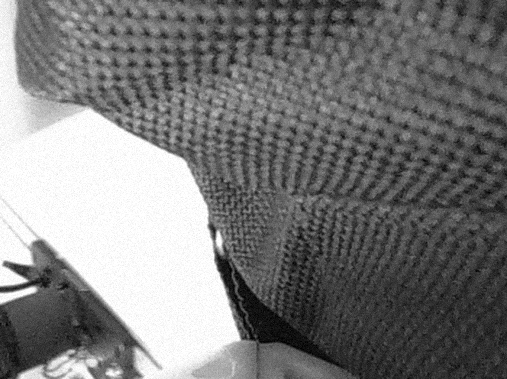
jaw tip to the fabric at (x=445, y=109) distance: 6 centimetres.
